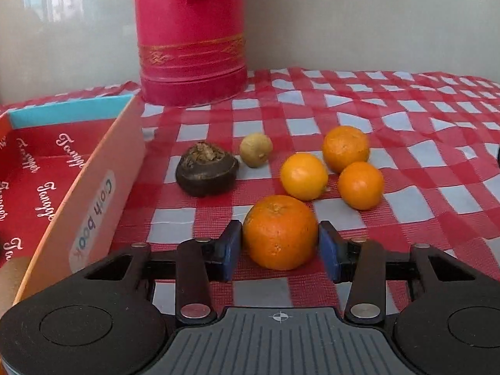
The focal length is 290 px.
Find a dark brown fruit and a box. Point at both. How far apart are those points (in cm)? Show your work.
Dark brown fruit: pixel (206, 170), depth ≈ 19.6 cm
Box: pixel (53, 170), depth ≈ 21.2 cm
Difference across the image ≈ 16.4 cm
Depth difference = 21.2 - 19.6 = 1.6 cm
Total distance = sqrt(difference across the image^2 + depth difference^2) = sqrt(16.4^2 + 1.6^2) = 16.5 cm
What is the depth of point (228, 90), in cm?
34.7
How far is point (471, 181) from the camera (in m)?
0.22
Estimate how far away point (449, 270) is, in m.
0.08
